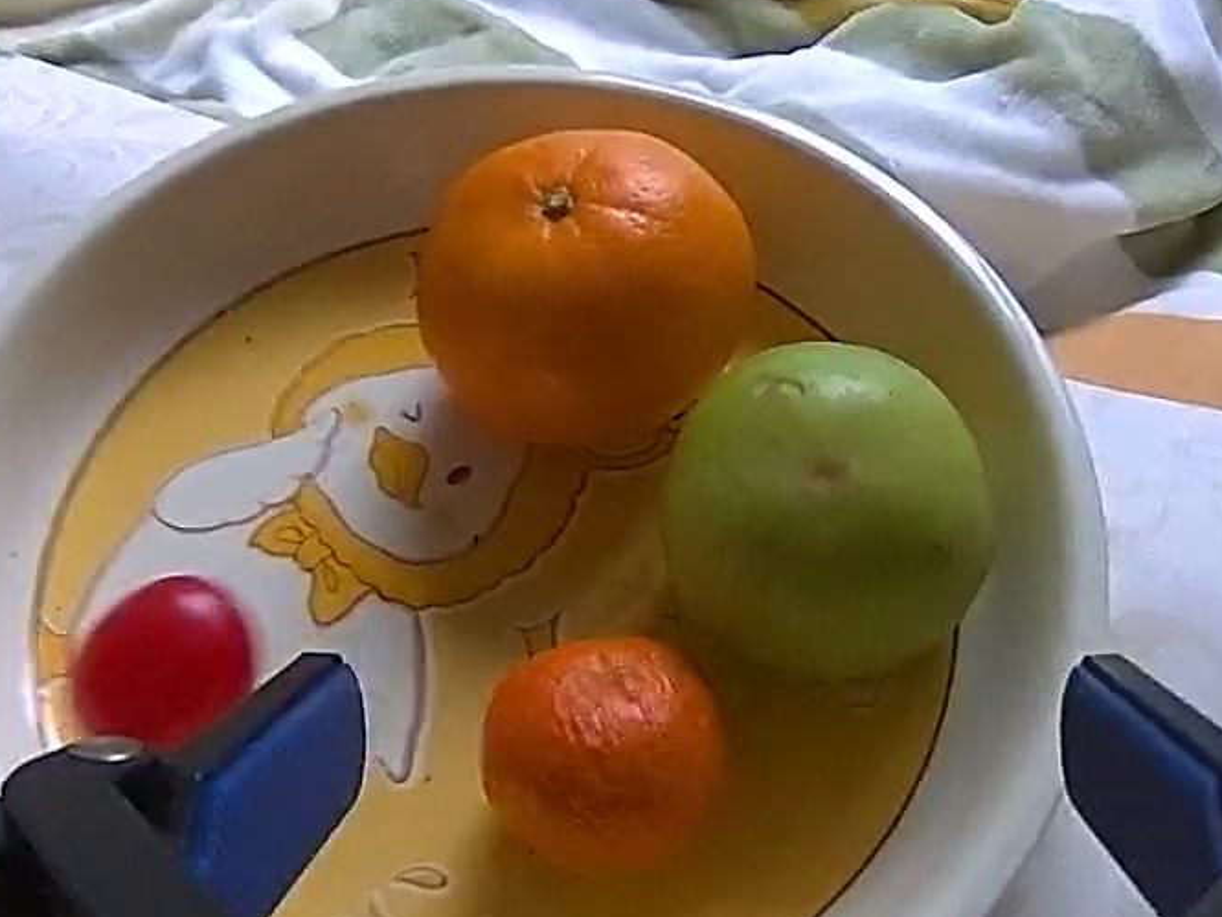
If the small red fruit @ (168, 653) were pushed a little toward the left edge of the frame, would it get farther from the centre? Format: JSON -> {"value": "yes"}
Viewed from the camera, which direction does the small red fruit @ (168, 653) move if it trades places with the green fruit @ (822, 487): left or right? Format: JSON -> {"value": "right"}
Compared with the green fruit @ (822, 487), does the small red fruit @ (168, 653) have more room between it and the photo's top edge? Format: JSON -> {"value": "yes"}
